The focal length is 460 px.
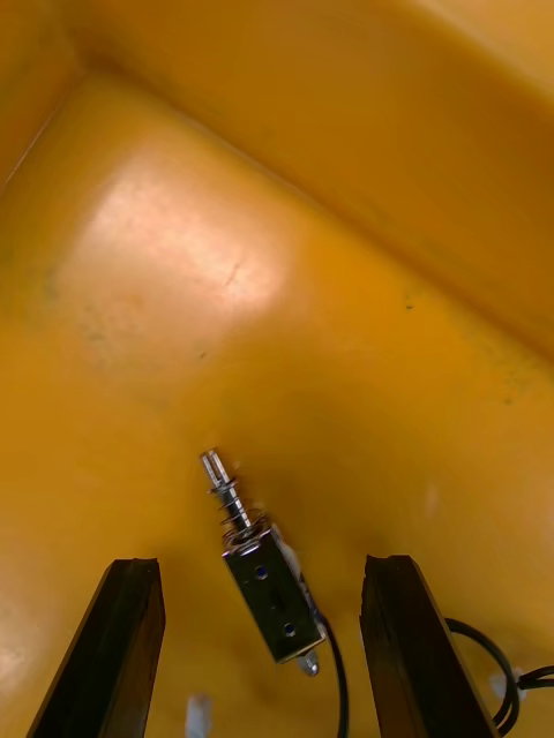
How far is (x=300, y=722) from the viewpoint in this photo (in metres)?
0.120

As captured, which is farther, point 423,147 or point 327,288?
point 327,288

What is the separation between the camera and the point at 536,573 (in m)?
0.124

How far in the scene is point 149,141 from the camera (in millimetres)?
122

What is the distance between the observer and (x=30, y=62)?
0.108 meters

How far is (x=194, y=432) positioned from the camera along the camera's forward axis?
4.76 inches

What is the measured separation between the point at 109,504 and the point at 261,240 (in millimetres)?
81

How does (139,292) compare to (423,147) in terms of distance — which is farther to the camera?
(139,292)

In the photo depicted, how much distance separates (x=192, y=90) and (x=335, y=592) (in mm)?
135

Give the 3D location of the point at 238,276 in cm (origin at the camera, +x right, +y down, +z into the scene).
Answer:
(-0.7, -2.2, 12.2)

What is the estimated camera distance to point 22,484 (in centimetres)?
11.9

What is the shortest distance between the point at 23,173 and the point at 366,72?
0.093m

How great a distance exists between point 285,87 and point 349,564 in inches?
4.60

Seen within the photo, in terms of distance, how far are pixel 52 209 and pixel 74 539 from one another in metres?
0.088

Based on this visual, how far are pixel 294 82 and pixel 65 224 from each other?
2.75 inches

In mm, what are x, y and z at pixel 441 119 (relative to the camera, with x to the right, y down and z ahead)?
(30, -41, 78)

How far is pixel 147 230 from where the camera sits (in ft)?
0.399

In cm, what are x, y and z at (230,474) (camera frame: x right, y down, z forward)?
(-1.0, 3.1, 12.1)

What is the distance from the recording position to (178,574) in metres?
0.120

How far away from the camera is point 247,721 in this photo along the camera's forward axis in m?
0.120
